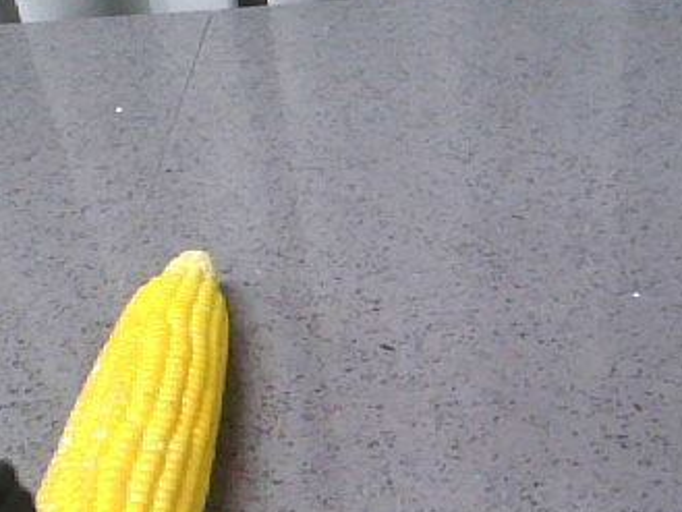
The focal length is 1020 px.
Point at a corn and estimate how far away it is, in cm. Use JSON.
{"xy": [121, 498], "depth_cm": 30.3}
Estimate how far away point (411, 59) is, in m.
0.622
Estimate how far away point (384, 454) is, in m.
0.368
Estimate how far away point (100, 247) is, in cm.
48.9
